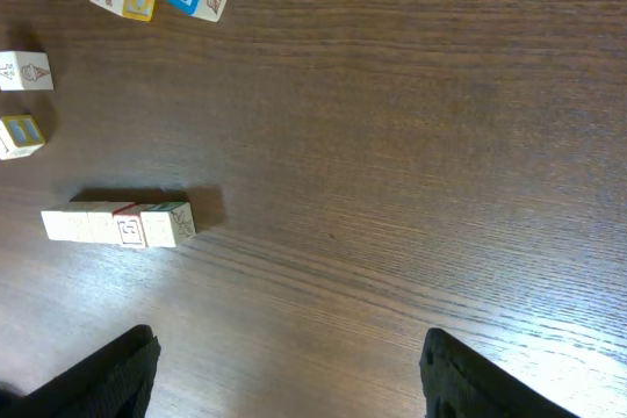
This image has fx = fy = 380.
### What's the vertical misalignment between the gripper heading and the pale block at pixel (23, 67), seen in the wrist cam?
Up 48 millimeters.

### Sideways move to line up with the pale block at pixel (23, 67), please.
Left 222 millimeters.

### How far is the pale block at pixel (23, 67) beyond where the jaws currently end, along the gripper axis?
258 millimeters.

